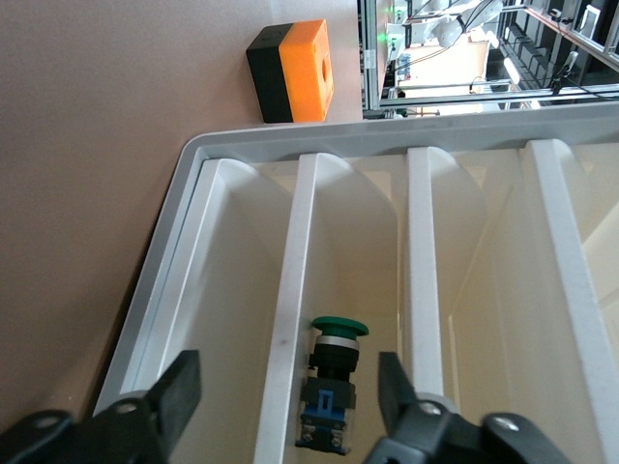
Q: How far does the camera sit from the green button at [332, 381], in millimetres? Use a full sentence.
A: Looking through the camera, the green button at [332, 381] is about 227 millimetres away.
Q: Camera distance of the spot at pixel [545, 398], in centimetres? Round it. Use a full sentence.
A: The spot at pixel [545, 398] sits 19 centimetres from the camera.
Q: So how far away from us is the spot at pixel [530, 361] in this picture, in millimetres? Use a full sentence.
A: The spot at pixel [530, 361] sits 209 millimetres from the camera.
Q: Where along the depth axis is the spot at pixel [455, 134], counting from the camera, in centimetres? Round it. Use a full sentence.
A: From the lens, the spot at pixel [455, 134] is about 22 centimetres away.
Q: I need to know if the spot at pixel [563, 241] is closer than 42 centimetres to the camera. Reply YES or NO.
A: YES
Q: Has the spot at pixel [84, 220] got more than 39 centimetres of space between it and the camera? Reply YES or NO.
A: NO
